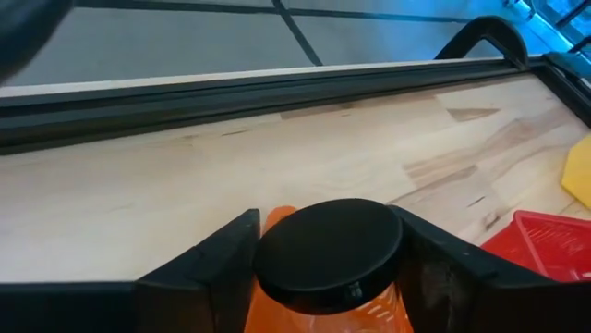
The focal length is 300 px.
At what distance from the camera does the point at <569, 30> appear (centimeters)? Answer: Around 344.1 centimeters.
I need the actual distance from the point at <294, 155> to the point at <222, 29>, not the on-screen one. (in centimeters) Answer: Around 166.0 centimeters.
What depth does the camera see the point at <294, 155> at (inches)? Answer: Around 8.4 inches.
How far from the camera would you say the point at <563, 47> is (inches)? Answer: Around 134.6 inches.
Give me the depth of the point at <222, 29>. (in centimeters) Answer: Around 163.1 centimeters.
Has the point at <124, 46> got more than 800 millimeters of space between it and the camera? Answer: Yes.
